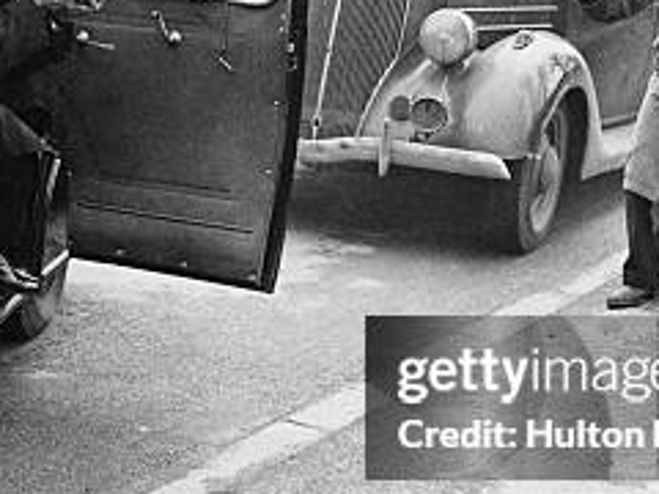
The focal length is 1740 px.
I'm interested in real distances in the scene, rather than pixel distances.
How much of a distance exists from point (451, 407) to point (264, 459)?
0.77 m

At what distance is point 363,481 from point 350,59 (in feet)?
10.2

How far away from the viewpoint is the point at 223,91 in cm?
527

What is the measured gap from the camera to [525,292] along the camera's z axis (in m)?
6.48

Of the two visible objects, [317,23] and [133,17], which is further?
[317,23]

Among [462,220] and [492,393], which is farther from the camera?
[462,220]

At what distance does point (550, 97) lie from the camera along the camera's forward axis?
280 inches

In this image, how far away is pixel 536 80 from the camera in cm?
708

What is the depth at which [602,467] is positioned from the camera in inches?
183

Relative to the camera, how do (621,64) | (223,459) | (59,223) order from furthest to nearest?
(621,64) → (59,223) → (223,459)

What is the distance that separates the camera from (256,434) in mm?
4821

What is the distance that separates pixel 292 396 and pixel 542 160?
2423 millimetres

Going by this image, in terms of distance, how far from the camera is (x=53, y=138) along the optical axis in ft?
17.9

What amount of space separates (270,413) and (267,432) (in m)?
0.17

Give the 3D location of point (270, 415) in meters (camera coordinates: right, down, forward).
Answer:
(-0.17, 0.48, 4.99)

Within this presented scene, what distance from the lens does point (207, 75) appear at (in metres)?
5.28

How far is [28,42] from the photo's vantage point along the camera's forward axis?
495cm

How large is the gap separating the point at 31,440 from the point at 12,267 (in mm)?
495

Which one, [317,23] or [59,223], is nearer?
[59,223]

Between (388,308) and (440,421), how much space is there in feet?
3.96

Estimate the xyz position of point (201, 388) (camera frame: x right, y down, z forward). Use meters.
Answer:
(-0.38, 0.42, 5.21)

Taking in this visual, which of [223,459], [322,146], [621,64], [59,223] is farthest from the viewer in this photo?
[621,64]

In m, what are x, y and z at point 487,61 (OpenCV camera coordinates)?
(0.64, -0.76, 7.16)
